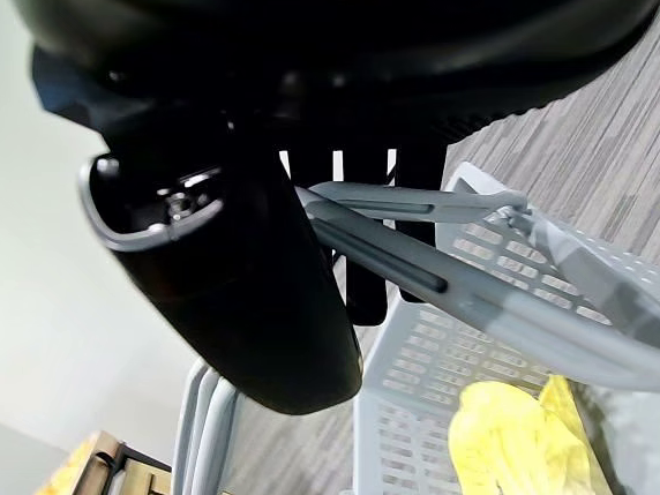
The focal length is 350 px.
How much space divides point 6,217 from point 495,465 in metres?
2.07

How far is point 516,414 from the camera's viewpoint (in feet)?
0.96

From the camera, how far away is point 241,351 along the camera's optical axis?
0.06 metres

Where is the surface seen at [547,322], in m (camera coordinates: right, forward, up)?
(0.048, 0.076, -0.017)

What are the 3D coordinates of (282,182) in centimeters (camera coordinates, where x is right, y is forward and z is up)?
(-0.8, 5.9, 1.1)

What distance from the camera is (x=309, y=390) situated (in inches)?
2.93

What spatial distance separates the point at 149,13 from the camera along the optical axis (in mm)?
44

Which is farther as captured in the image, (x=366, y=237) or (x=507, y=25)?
(x=366, y=237)

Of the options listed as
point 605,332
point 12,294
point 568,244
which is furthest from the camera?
point 12,294

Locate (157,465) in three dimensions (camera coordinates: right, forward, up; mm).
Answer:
(-513, 1031, -649)

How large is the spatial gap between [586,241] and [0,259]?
2124mm

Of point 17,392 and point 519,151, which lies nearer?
point 519,151

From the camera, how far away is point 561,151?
3.616 ft

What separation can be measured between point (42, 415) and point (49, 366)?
0.790 ft

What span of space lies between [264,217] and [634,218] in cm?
101.0

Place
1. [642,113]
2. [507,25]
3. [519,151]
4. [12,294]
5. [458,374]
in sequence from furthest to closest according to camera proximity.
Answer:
[12,294], [519,151], [642,113], [458,374], [507,25]

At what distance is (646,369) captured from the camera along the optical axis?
0.08m

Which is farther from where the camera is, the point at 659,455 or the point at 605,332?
the point at 659,455

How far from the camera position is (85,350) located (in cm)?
170.0

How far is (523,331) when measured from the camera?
0.08 metres

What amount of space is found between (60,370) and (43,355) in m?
0.10

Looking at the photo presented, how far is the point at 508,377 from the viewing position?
340mm

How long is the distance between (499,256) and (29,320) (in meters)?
2.06
